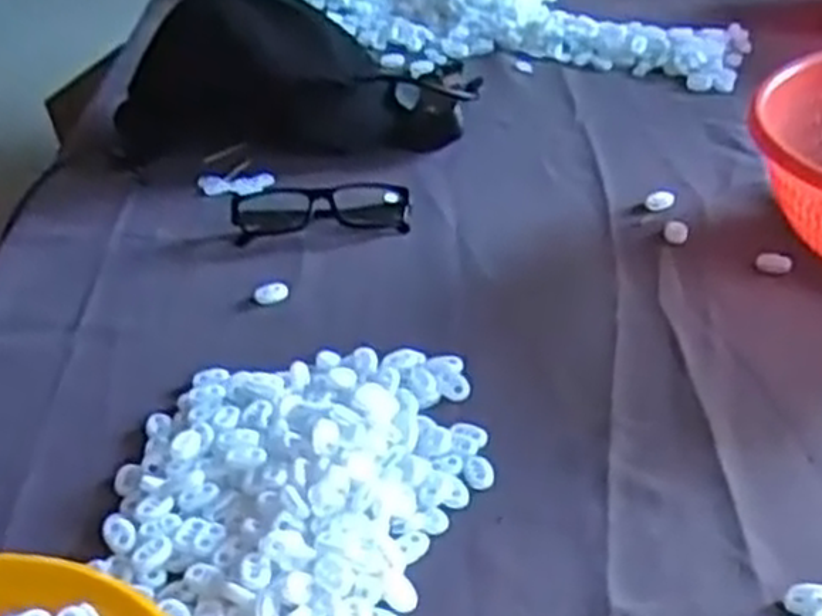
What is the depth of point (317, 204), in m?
0.752
